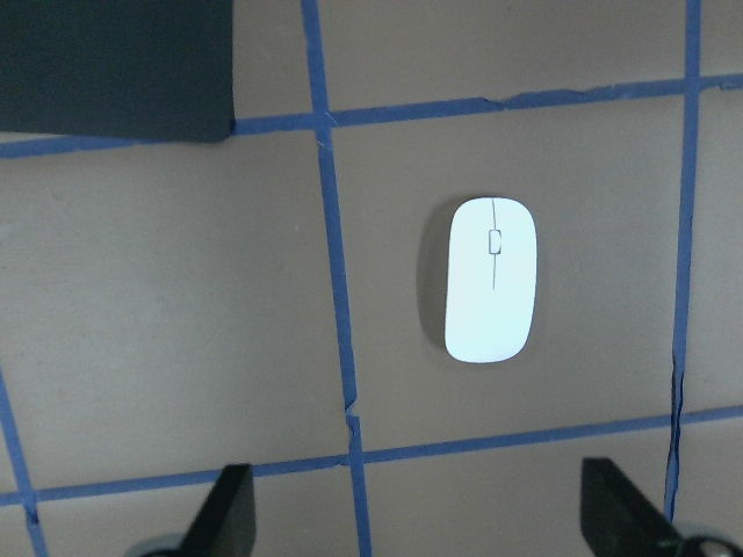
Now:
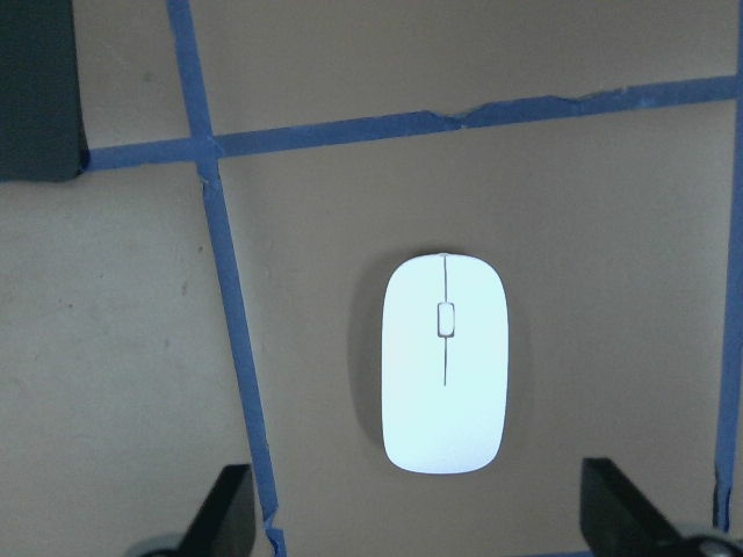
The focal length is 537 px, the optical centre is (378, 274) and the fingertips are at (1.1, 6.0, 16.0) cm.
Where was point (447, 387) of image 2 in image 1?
[494, 292]
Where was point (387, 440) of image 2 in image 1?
[447, 333]
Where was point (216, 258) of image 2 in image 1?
[324, 202]
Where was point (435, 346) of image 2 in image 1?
[487, 260]
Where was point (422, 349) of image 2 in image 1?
[477, 263]
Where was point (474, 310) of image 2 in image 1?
[514, 235]
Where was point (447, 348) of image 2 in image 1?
[496, 262]
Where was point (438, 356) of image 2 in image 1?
[489, 268]
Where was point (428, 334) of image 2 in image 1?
[482, 252]
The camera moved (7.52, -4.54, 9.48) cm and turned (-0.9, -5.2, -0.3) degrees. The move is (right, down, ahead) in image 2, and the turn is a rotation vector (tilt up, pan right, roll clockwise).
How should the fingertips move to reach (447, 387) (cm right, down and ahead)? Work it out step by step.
In image 1: (494, 292)
Lens distortion: small
Corrected for the turn = (494, 292) rotated by (0.9, 5.2, 0.3) degrees = (546, 285)
Parallax in y = 285 - 387 = -102 px
Pixels from centre = 285 - 274 = 11 px
Depth = (focal length · move down - pixels from centre · move ahead) / parallax = (537 · (-4.54) - 11 · 9.48) / (-102) = (-2437.98 - 104.28) / (-102) = -2542.26 / (-102) = 24.9 cm
Right of the camera = (x - centre x) · depth / focal length = (447 - 378) · 24.9 / 537 = 3.2 cm
Down from the camera = (y - centre y) · depth / focal length = (387 - 274) · 24.9 / 537 = 5.2 cm
Offset = (right, down, depth) - fingertips = (3.2, 5.2, 24.9) - (1.1, 6.0, 16.0) = (2.1, -0.8, 8.9) cm
Would closing now pinch that exact spot? no
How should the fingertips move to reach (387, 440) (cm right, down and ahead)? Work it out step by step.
In image 1: (447, 333)
Lens distortion: small
Corrected for the turn = (447, 333) rotated by (0.9, 5.2, 0.3) degrees = (497, 326)
Parallax in y = 326 - 440 = -114 px
Pixels from centre = 326 - 274 = 52 px
Depth = (focal length · move down - pixels from centre · move ahead) / parallax = (537 · (-4.54) - 52 · 9.48) / (-114) = (-2437.98 - 492.96) / (-114) = -2930.94 / (-114) = 25.7 cm
Right of the camera = (x - centre x) · depth / focal length = (387 - 378) · 25.7 / 537 = 0.4 cm
Down from the camera = (y - centre y) · depth / focal length = (440 - 274) · 25.7 / 537 = 7.9 cm
Offset = (right, down, depth) - fingertips = (0.4, 7.9, 25.7) - (1.1, 6.0, 16.0) = (-0.7, 1.9, 9.7) cm
Would closing now pinch that exact spot? no
